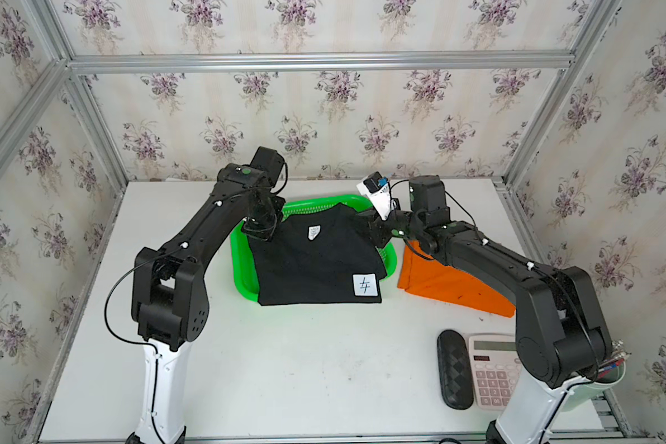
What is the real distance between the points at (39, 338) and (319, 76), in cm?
88.4
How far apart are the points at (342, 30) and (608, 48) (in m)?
0.586
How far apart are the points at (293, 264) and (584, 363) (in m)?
0.563
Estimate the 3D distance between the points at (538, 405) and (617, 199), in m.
0.570
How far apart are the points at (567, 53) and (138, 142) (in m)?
1.130
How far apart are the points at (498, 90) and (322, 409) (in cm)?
89.0
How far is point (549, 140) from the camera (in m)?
1.107
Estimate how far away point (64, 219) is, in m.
0.987
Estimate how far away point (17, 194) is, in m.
0.864
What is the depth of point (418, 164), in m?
1.245
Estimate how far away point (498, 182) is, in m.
1.254
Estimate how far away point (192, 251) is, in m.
0.569
